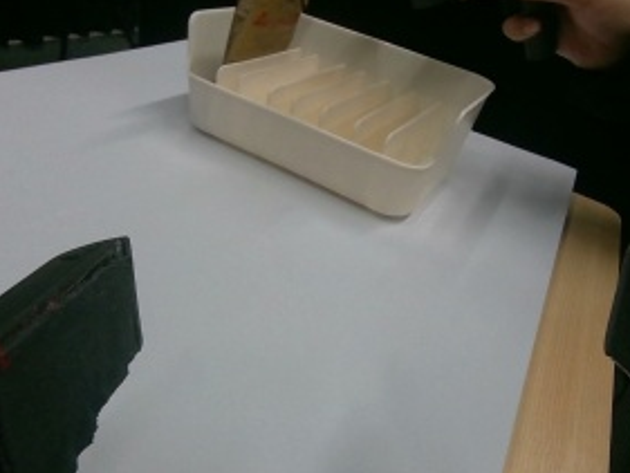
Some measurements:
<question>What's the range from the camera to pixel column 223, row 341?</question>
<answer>~0.241 m.</answer>
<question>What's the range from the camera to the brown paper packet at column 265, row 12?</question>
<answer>~0.389 m.</answer>
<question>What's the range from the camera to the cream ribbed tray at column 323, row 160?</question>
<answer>~0.361 m.</answer>
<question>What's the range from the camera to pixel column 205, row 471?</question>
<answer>~0.186 m.</answer>
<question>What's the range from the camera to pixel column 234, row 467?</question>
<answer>~0.190 m.</answer>
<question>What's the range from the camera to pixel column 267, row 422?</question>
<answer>~0.210 m.</answer>
